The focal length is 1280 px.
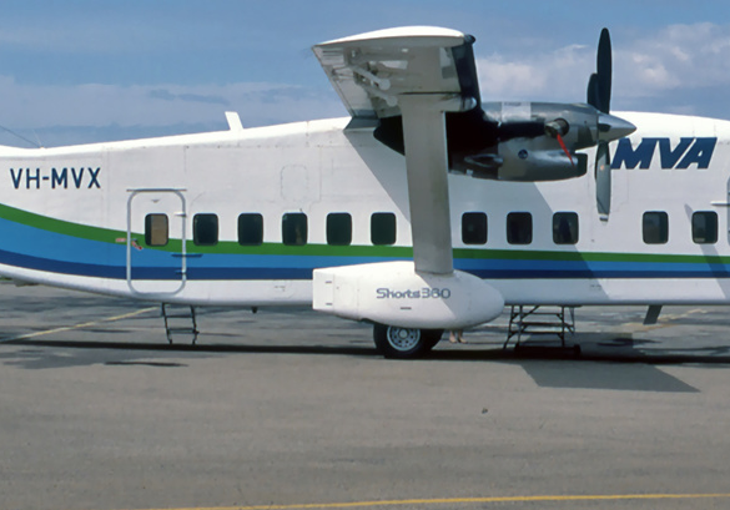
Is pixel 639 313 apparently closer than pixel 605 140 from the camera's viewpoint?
No

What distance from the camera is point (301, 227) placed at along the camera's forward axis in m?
22.3

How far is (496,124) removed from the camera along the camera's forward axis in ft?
68.9

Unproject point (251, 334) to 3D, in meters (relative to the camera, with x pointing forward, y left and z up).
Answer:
(27.17, 2.42, -1.70)

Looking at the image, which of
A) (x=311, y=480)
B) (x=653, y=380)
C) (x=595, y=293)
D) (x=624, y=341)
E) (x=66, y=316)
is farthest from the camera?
(x=66, y=316)

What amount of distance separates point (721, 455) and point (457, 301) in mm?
9075

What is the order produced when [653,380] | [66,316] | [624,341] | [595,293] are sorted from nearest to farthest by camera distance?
[653,380] → [595,293] → [624,341] → [66,316]

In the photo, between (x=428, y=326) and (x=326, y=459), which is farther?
(x=428, y=326)

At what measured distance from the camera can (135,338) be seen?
25.5 meters

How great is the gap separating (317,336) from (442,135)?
8257mm

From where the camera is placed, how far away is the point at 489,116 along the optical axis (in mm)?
21001

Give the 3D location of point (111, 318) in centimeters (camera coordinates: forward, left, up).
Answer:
(3197, 639, -160)

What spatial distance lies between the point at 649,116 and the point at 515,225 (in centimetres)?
306

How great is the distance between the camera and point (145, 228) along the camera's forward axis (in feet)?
74.5

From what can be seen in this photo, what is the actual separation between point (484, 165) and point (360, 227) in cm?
245

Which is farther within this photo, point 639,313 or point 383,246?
point 639,313

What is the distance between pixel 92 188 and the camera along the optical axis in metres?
22.8

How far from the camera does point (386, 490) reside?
9.97 m

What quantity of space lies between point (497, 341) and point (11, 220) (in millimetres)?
9921

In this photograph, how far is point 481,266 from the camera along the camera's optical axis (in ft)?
71.7

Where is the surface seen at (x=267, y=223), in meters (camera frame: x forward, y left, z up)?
(22.39, 1.71, 0.55)

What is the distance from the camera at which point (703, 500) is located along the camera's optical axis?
382 inches

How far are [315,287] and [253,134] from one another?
308 cm
